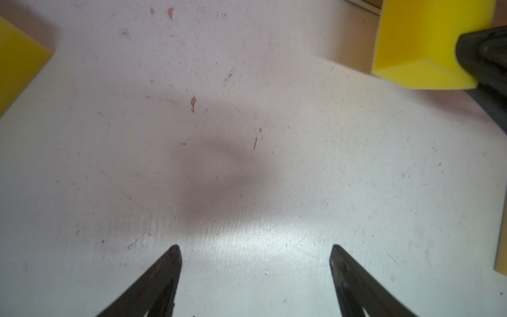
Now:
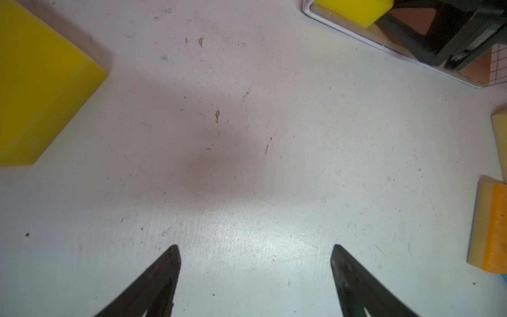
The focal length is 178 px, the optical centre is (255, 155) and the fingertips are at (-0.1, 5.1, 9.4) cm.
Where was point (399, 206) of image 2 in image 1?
[415, 207]
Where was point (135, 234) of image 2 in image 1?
[95, 248]
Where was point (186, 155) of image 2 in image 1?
[155, 151]
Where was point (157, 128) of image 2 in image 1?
[118, 120]
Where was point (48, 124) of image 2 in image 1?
out of view
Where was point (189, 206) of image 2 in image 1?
[161, 213]
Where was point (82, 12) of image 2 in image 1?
out of view
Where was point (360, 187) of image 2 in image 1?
[368, 186]
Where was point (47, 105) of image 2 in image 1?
out of view
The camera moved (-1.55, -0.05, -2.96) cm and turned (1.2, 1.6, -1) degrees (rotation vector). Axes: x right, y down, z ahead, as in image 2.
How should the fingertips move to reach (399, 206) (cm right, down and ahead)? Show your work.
In image 1: (415, 207)
Lens distortion: small
Without the rotation = (415, 207) rotated by (-1.2, -1.6, 1) degrees = (406, 212)
Disparity in x = 406 - 399 = 7 px, too small to triangulate
Depth by eye ≈ 22.6 cm
Right of the camera ≈ 18.4 cm
Down from the camera ≈ 6.0 cm
From the fingertips = (right, down, depth) - fingertips = (18.4, 6.0, 22.6) - (-0.1, 5.1, 9.4) = (18.5, 0.9, 13.2) cm
Between the fingers? no
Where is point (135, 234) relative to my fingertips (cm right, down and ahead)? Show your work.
In image 1: (95, 248)
Lens distortion: small
Without the rotation = (95, 248) rotated by (-1.2, -1.6, 1) degrees = (82, 252)
Disparity in x = 82 - 135 = -53 px
Pixels from centre = 82 - 255 = -173 px
Depth = (focal length · move right - pixels from centre · move ahead) / disparity = (178 · (-1.55) - (-173) · (-2.96)) / (-53) = (-275.9 - 512.08) / (-53) = -787.98 / (-53) = 14.9 cm
Right of the camera ≈ -10.1 cm
Down from the camera ≈ 6.2 cm
From the fingertips = (right, down, depth) - fingertips = (-10.1, 6.2, 14.9) - (-0.1, 5.1, 9.4) = (-10.0, 1.1, 5.5) cm
Between the fingers? no
